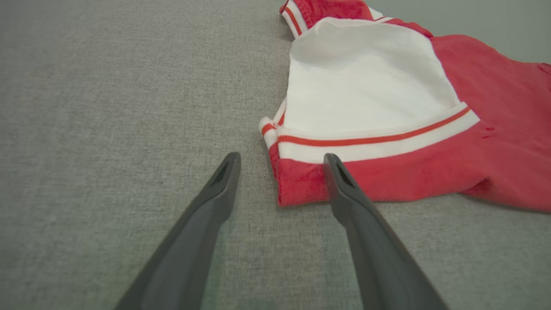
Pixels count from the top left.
Which is the far one, the surface at column 100, row 70 or the surface at column 462, row 233?
Answer:
The surface at column 100, row 70
Which is the far one, the surface at column 262, row 60 or the surface at column 107, row 199?
Answer:
The surface at column 262, row 60
Which is the far one, the surface at column 51, row 151 or the surface at column 203, row 32?
Answer:
The surface at column 203, row 32
depth of the surface at column 201, row 152
Answer:
About 4.6 inches
Q: distance between the surface at column 462, row 233 and the surface at column 107, row 199?
Answer:
About 7.4 inches
